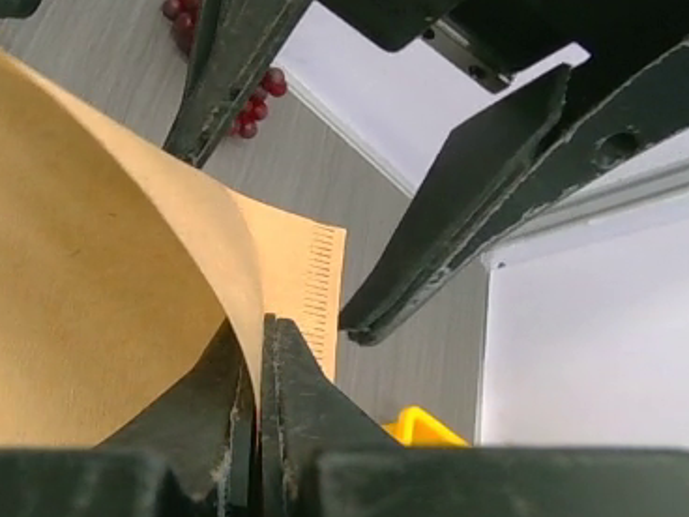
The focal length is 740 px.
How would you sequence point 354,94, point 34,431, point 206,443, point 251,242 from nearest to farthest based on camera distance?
point 206,443, point 34,431, point 251,242, point 354,94

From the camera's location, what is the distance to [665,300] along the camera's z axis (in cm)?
89.6

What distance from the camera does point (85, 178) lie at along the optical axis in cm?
13.7

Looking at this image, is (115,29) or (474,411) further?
(474,411)

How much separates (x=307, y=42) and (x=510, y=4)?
0.705 meters

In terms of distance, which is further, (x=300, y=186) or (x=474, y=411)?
(x=474, y=411)

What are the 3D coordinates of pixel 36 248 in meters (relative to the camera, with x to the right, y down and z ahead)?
(-0.062, -0.002, 0.142)

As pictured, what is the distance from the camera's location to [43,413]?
0.143 m

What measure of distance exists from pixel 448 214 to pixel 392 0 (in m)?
0.056

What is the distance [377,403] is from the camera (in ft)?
2.619

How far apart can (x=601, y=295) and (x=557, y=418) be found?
168 mm

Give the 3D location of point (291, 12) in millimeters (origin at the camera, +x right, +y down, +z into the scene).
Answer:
(-12, -53, 155)

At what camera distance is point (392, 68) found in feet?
2.872

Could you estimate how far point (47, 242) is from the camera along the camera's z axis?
142 mm

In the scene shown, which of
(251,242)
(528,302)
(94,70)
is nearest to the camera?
(251,242)

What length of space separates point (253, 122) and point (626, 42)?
0.588 metres

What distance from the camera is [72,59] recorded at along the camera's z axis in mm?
611

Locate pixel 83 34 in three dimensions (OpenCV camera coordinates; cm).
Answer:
(-23.2, -19.9, 62.7)

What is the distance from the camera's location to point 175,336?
0.148 metres

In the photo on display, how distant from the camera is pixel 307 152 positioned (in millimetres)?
826

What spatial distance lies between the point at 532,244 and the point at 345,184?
33.9cm

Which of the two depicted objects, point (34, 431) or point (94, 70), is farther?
point (94, 70)

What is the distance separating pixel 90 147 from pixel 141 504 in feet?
0.363
